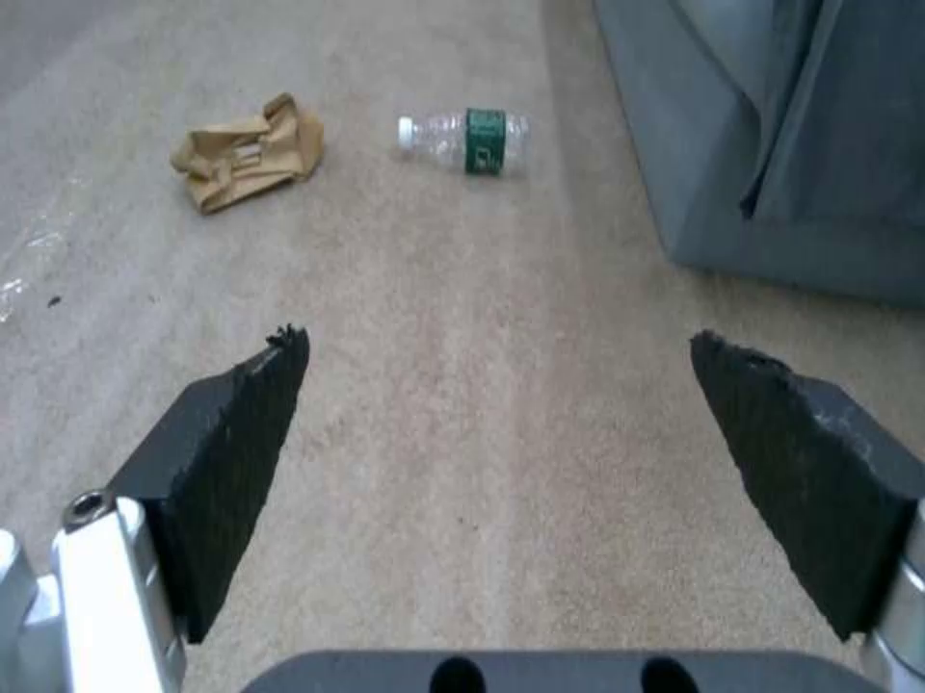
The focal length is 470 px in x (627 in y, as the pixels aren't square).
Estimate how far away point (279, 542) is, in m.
0.36
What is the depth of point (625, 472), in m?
0.42
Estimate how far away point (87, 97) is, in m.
0.65
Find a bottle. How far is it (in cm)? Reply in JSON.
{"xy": [473, 141], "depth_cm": 61.7}
